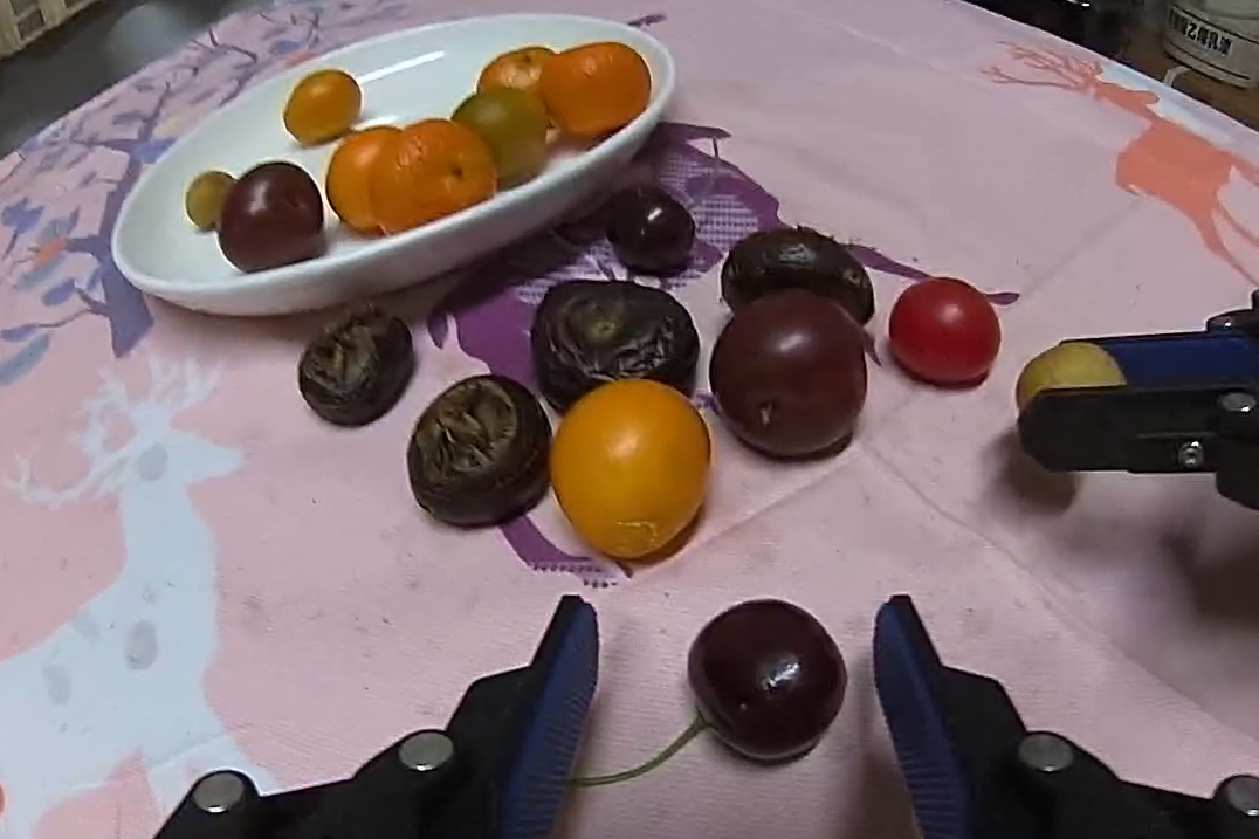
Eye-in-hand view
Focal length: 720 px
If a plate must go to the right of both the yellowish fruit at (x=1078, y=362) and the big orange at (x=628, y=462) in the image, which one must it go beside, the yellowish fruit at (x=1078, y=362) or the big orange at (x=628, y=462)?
the yellowish fruit
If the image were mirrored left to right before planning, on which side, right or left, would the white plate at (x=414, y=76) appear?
right
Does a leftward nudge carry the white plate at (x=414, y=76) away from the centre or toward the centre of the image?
away from the centre
